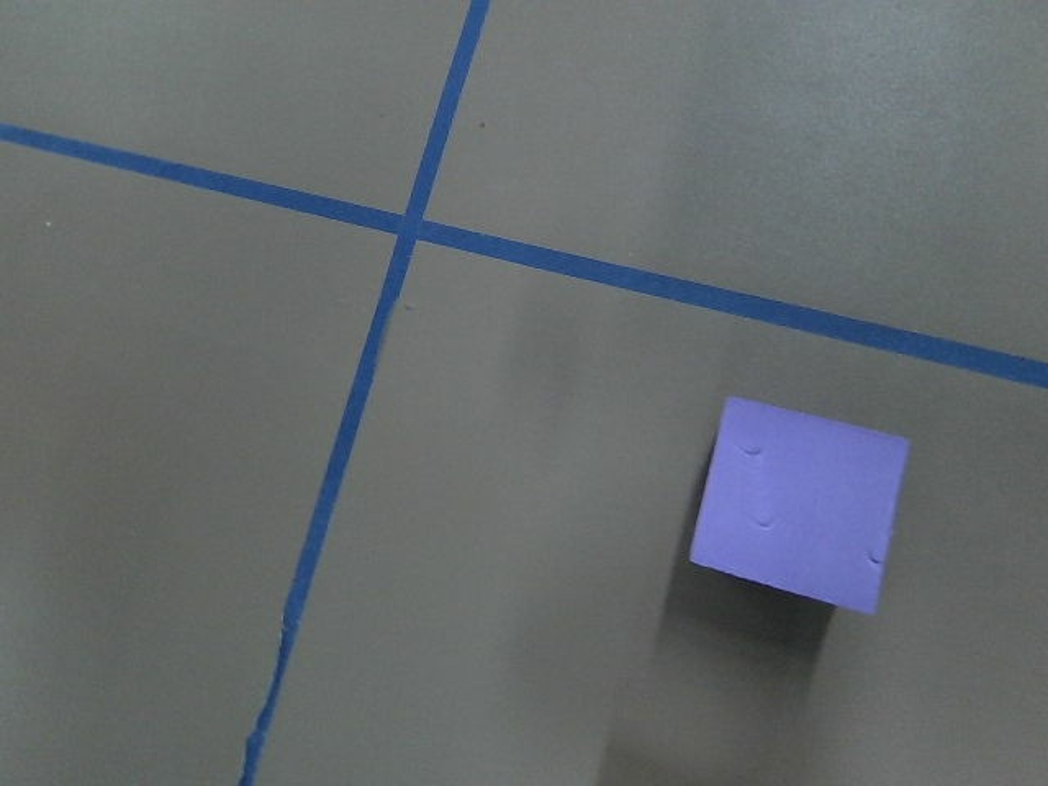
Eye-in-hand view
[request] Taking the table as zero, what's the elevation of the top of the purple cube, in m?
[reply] 0.061 meters.
